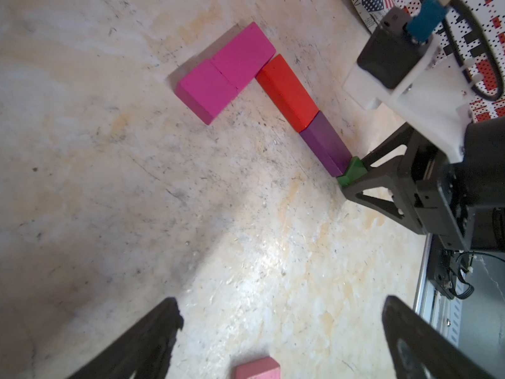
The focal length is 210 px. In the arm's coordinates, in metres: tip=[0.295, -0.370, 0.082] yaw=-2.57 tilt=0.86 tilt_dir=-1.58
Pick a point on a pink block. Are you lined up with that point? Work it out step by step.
Pink block: at (239, 61)
Spot straight below the gripper: (226, 281)
Error right in the picture ≈ -0.006 m, after correcting for the viewing angle (in raw pixels, the point is right of the landing spot)
Error up in the picture ≈ 0.153 m
Picture right, in the arm's axes = (cos(yaw), sin(yaw)) = (cos(-2.57), sin(-2.57)) = (-0.841, -0.541)
Picture up, in the arm's axes = (-sin(yaw), cos(yaw)) = (0.541, -0.841)
Move = error right × picture right + error up × picture up = -0.006 × (-0.841, -0.541) + 0.153 × (0.541, -0.841) = (0.088, -0.125) m
Goal = tip + move = (0.295, -0.370) + (0.088, -0.125) = (0.383, -0.495) m
Distance to move = √(0.088² + (-0.125)²) = 0.153 m
Lined up (within 0.02 m)? 0.153 ≥ 0.02, so no
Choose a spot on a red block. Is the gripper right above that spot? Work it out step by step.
Red block: at (281, 84)
Spot straight below the gripper: (226, 281)
Error right in the picture ≈ 0.034 m
Error up in the picture ≈ 0.151 m
Picture right, in the arm's axes = (cos(yaw), sin(yaw)) = (cos(-2.57), sin(-2.57)) = (-0.841, -0.541)
Picture up, in the arm's axes = (-sin(yaw), cos(yaw)) = (0.541, -0.841)
Move = error right × picture right + error up × picture up = 0.034 × (-0.841, -0.541) + 0.151 × (0.541, -0.841) = (0.053, -0.145) m
Goal = tip + move = (0.295, -0.370) + (0.053, -0.145) = (0.348, -0.515) m
Distance to move = √(0.053² + (-0.145)²) = 0.154 m
Lined up (within 0.02 m)? 0.154 ≥ 0.02, so no
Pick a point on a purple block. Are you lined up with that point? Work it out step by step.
Purple block: at (321, 137)
Spot straight below the gripper: (226, 281)
Error right in the picture ≈ 0.082 m
Error up in the picture ≈ 0.117 m
Picture right, in the arm's axes = (cos(yaw), sin(yaw)) = (cos(-2.57), sin(-2.57)) = (-0.841, -0.541)
Picture up, in the arm's axes = (-sin(yaw), cos(yaw)) = (0.541, -0.841)
Move = error right × picture right + error up × picture up = 0.082 × (-0.841, -0.541) + 0.117 × (0.541, -0.841) = (-0.006, -0.143) m
Goal = tip + move = (0.295, -0.370) + (-0.006, -0.143) = (0.289, -0.513) m
Distance to move = √((-0.006)² + (-0.143)²) = 0.143 m
Lined up (within 0.02 m)? 0.143 ≥ 0.02, so no
